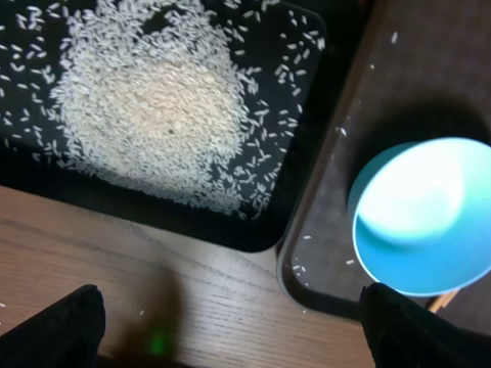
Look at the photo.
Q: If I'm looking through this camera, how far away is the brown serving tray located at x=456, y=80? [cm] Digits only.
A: 25.0
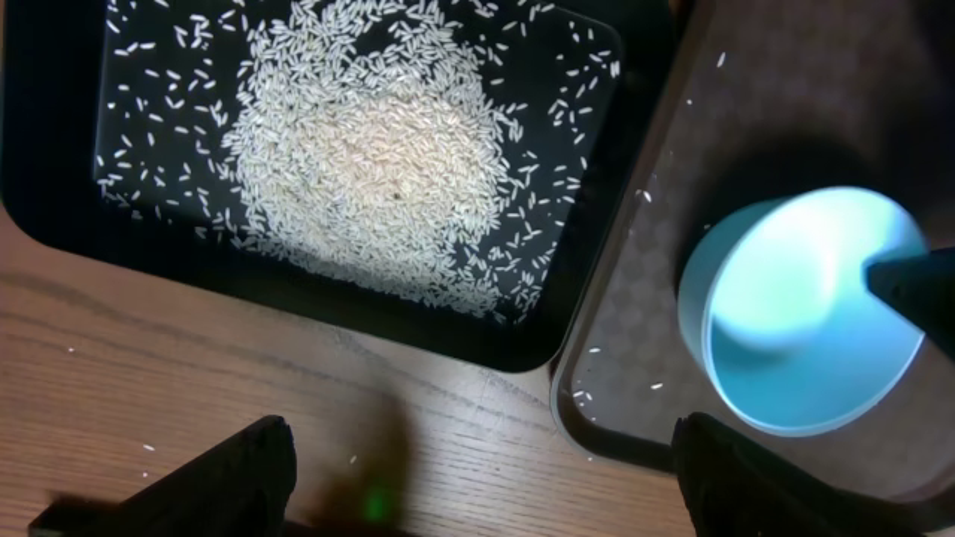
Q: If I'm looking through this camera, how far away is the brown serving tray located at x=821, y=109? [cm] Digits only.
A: 24.9
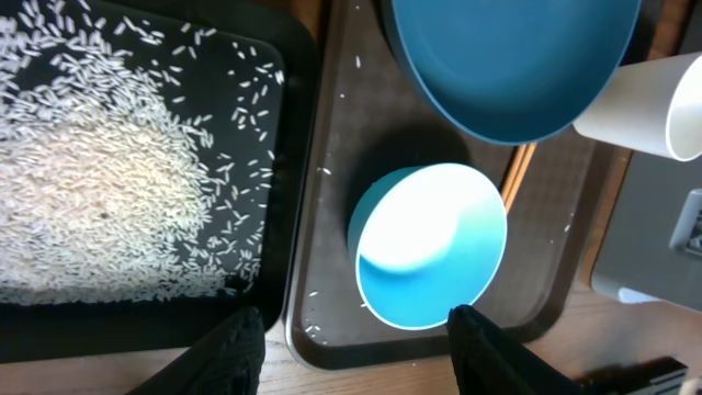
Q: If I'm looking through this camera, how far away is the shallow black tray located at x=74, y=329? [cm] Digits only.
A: 19.7
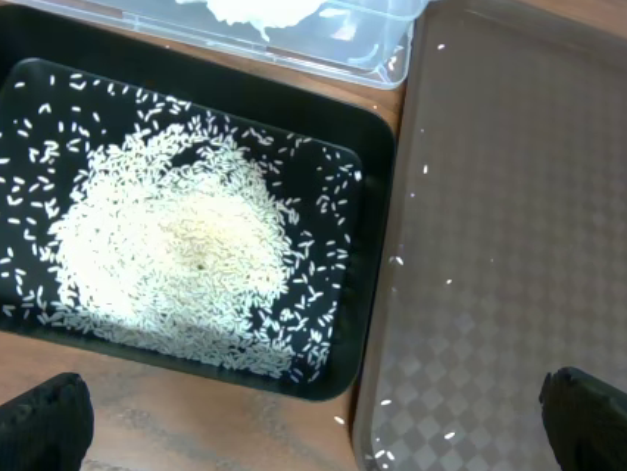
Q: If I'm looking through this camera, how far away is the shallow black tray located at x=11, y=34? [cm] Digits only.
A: 30.0
